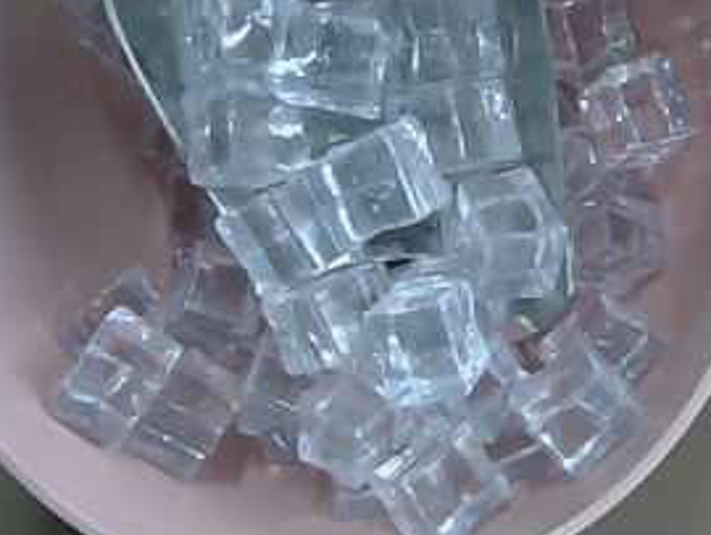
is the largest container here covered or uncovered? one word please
uncovered
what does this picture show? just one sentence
it shows clear, ice-like cubes in a pink bowl, with a see-through greenish scoop or cup among them.
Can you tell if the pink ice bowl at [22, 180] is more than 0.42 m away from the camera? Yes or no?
no
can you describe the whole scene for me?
a pale pink bowl holds lots of clear, ice-like cubes, seen from above. a see-through greenish piece, maybe a scoop or cup, comes in from the top with more cubes in and around it. a bit of dark greenish-grey surface shows past the rim in the bottom corners.
